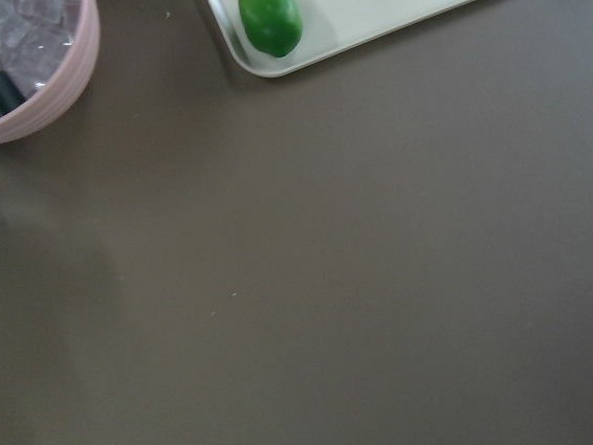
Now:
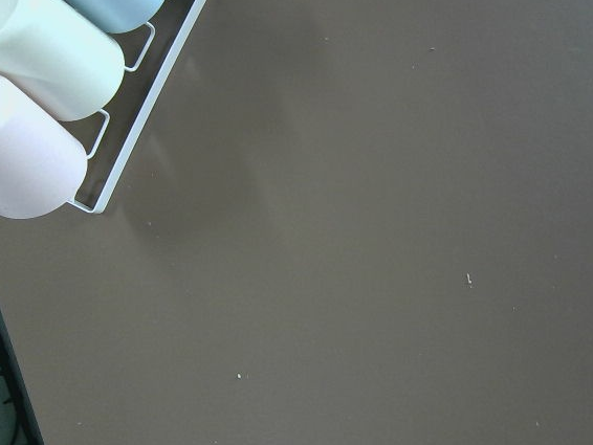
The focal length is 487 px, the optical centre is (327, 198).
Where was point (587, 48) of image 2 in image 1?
[383, 304]
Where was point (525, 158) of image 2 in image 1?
[321, 420]
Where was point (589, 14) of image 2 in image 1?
[386, 269]
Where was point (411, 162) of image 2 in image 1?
[203, 423]
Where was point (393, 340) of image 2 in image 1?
out of view
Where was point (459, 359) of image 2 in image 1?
out of view
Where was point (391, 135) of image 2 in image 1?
[184, 392]
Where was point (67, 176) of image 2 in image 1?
out of view
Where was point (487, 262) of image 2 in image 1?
out of view
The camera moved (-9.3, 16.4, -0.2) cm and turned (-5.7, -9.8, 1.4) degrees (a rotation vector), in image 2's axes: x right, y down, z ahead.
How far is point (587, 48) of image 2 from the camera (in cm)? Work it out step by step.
Same point in image 1: (383, 304)
Lens distortion: small
With the camera's turn undone = (383, 304) rotated by (5.7, 9.8, -1.4) degrees = (470, 254)
Disparity in y = 254 - 48 = 206 px
Pixels from centre = 254 - 198 = 56 px
Depth = (focal length * move down - pixels from centre * move ahead) / disparity = (487 * 16.4 - 56 * (-0.2)) / 206 = (7986.8 - (-11.2)) / 206 = 7998 / 206 = 38.8 cm
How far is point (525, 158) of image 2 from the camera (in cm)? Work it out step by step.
Same point in image 1: (321, 420)
Lens distortion: small
With the camera's turn undone = (321, 420) rotated by (5.7, 9.8, -1.4) degrees = (408, 365)
Disparity in y = 365 - 158 = 207 px
Pixels from centre = 365 - 198 = 167 px
Depth = (focal length * move down - pixels from centre * move ahead) / disparity = (487 * 16.4 - 167 * (-0.2)) / 207 = (7986.8 - (-33.4)) / 207 = 8020.2 / 207 = 38.7 cm
